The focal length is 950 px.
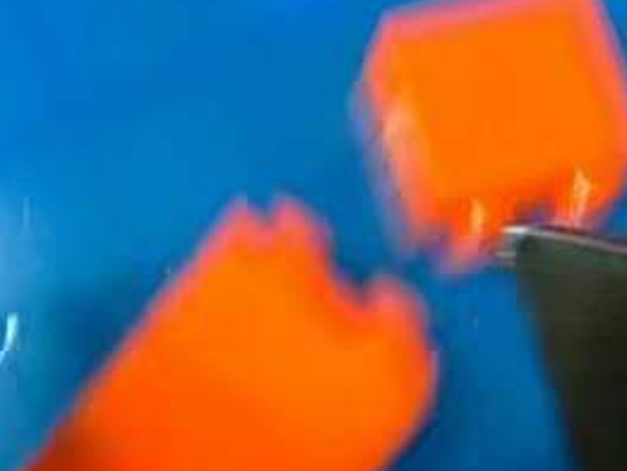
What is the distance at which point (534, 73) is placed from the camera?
131 mm

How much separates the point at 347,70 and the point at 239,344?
53mm

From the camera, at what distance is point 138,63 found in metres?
0.14

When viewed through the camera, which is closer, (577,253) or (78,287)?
(577,253)

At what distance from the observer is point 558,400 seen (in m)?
0.10

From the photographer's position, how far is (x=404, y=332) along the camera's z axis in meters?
0.11

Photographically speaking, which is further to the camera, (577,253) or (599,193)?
(599,193)

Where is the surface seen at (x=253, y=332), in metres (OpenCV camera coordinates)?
(-0.007, 0.011, 0.106)

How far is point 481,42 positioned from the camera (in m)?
0.13

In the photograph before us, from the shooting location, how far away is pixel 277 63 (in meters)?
0.14

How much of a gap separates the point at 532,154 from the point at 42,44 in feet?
0.23

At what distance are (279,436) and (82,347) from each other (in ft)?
0.12

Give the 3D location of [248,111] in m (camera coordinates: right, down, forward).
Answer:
(-0.010, -0.018, 0.138)

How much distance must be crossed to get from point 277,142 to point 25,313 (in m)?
0.04

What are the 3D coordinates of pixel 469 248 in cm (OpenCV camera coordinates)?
(2.1, 0.2, 13.6)

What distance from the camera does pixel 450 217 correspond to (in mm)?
129

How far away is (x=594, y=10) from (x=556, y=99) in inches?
0.60

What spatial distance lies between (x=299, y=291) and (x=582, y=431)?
32mm

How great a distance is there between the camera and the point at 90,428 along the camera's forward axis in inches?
3.99

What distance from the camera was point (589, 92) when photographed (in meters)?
0.13
